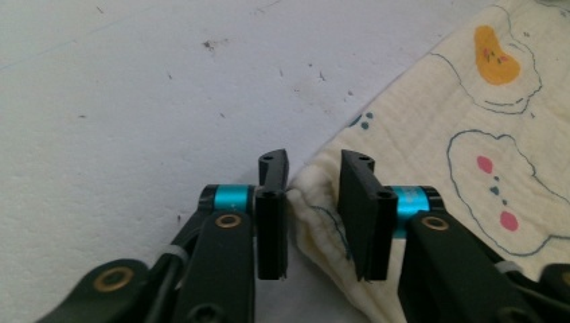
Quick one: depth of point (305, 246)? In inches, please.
From the lens, point (305, 246) is about 3.5 in away.

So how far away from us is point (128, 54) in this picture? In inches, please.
Seen from the camera, point (128, 54) lies at a depth of 5.3 in.

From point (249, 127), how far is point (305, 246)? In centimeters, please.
The distance separating point (249, 127) and point (305, 246) is roughly 5.9 cm.

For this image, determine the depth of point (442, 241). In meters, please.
The z-distance from the camera to point (442, 241) is 0.062 m.

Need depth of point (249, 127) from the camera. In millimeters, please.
From the lens, point (249, 127) is about 125 mm away.

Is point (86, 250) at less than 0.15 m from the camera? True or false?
True

